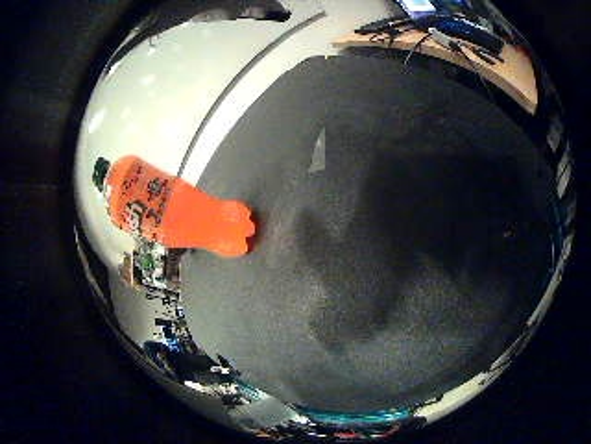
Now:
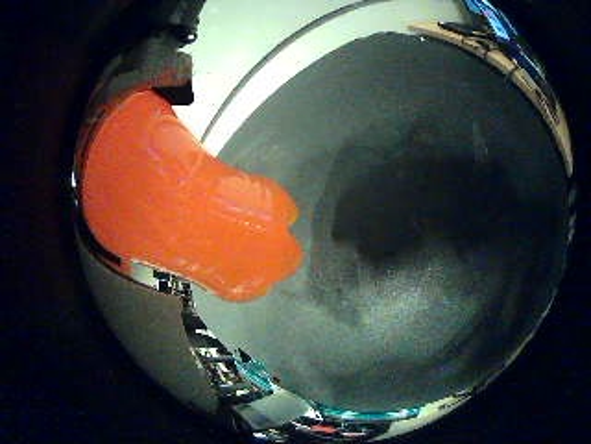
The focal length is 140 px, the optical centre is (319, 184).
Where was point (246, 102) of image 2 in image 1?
[207, 144]
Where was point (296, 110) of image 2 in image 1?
[235, 149]
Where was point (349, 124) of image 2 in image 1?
[256, 157]
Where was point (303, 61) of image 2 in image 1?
[247, 100]
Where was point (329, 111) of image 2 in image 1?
[250, 148]
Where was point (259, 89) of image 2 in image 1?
[215, 131]
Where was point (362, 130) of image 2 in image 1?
[261, 160]
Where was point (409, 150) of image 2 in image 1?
[279, 169]
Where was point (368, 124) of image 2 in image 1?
[264, 155]
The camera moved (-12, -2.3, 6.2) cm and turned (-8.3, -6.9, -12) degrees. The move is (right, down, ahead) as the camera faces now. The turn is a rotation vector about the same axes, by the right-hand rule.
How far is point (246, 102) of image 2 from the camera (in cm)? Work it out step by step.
Same point in image 1: (207, 144)
Lens distortion: too large to triangulate
Estimated depth: about 61.8 cm
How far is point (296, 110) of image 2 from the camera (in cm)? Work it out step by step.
Same point in image 1: (235, 149)
Lens distortion: too large to triangulate
Estimated depth: about 32.9 cm
